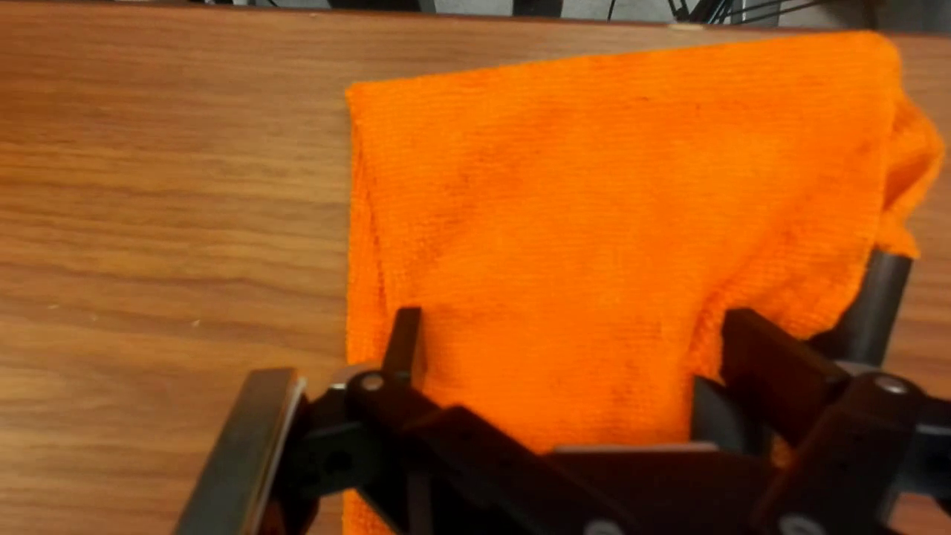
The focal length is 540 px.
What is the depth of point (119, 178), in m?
0.176
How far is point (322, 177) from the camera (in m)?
0.173
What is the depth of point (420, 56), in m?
0.174
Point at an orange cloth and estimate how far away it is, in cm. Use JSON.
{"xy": [605, 195], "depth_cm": 16.5}
